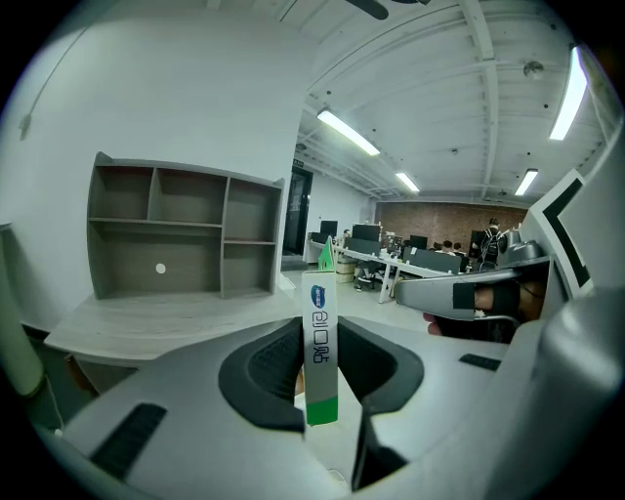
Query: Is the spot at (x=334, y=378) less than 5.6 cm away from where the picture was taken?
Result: No.
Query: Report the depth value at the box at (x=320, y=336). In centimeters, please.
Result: About 9.8 cm.
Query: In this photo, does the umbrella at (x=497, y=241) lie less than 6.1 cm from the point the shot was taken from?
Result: Umbrella not visible.
